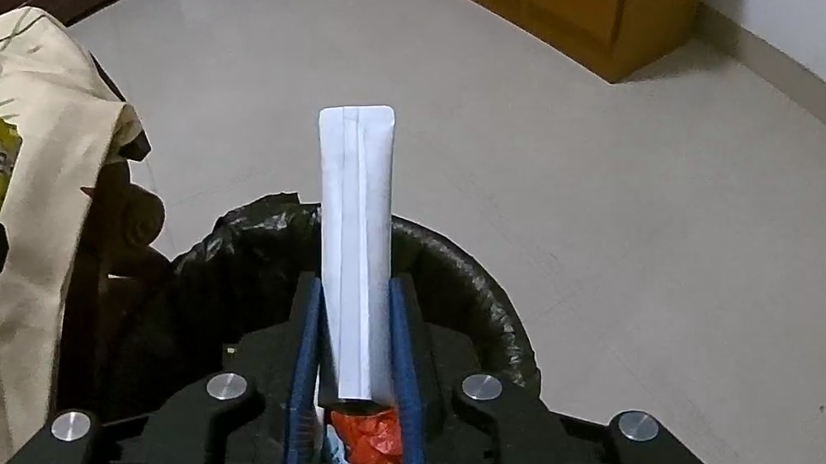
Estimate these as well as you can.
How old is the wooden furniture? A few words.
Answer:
Can't tell from the photo
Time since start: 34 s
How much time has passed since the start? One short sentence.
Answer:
34 seconds have passed since the start.
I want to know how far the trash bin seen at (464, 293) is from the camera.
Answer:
Roughly 0.267 metres
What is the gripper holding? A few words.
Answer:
A slim white packet
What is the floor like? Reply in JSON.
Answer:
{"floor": "smooth, light grey"}
